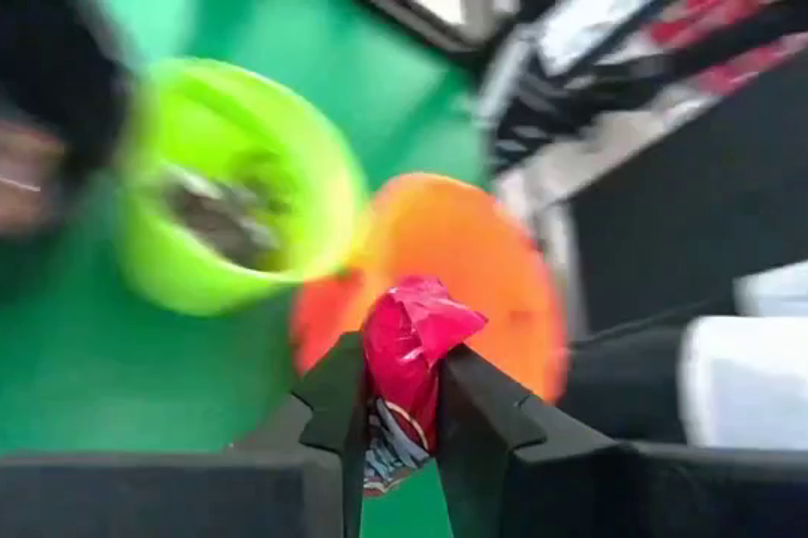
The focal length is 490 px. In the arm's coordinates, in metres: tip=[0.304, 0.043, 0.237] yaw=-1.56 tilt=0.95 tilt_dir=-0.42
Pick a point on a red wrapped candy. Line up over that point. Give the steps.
Red wrapped candy: pixel (404, 375)
Where the gripper would land: (399, 358)
Error right in the image: about -0.011 m
Error up in the image: about -0.010 m
Image right, in the arm's axes = (cos(yaw), sin(yaw)) = (cos(-1.56), sin(-1.56)) = (0.011, -1.000)
Image up, in the arm's axes = (-sin(yaw), cos(yaw)) = (1.000, 0.011)
Move = error right * image right + error up * image up = -0.011 * (0.011, -1.000) + (-0.010) * (1.000, 0.011) = (-0.010, 0.011) m
Goal = tip + move = (0.304, 0.043) + (-0.010, 0.011) = (0.294, 0.054) m
Distance to move = sqrt((-0.010)^2 + 0.011^2) = 0.015 m
Already lined up (within 0.02 m)? 0.015 < 0.02, so yes
